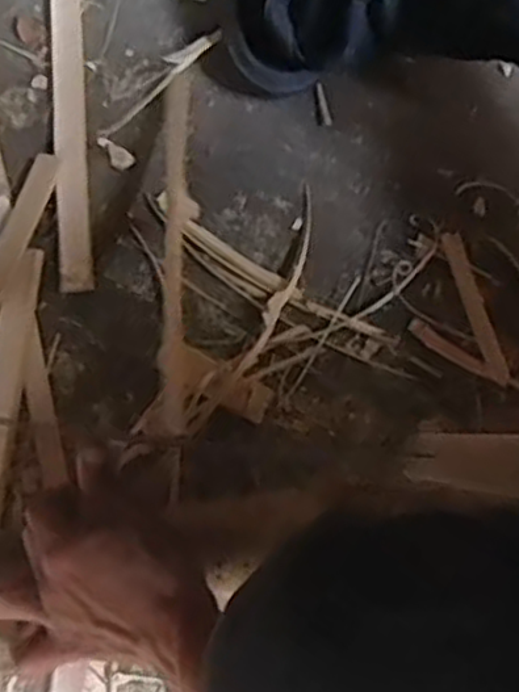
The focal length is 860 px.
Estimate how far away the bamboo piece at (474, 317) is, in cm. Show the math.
Edges: (448, 233), (502, 385)
Physical span ≈ 11.0 cm
Span in the image = √((502 − 448)² + (385 − 233)²) = 161 px
Depth = focal length × physical span / span in the image = 860 × 11.0 / 161 = 58.8 cm
